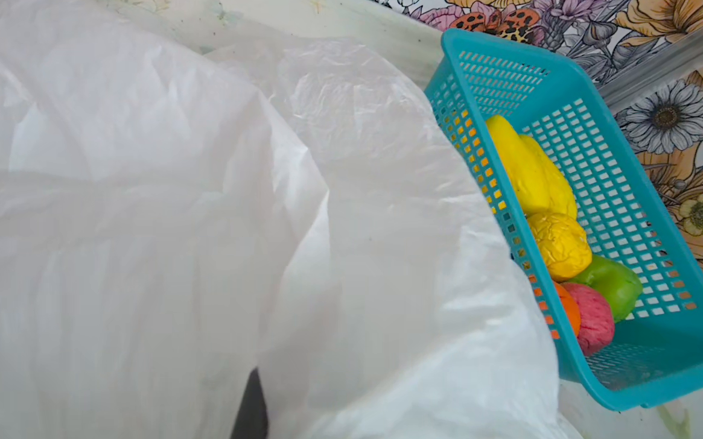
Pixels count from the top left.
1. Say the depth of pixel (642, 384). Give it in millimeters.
386 millimeters
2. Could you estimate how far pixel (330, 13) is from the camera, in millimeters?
525 millimeters
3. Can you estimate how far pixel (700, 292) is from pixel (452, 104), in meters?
0.311 meters
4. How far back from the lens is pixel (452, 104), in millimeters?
466 millimeters
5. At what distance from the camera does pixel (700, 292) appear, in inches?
20.2 inches
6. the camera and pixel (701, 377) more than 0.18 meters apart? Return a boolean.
True
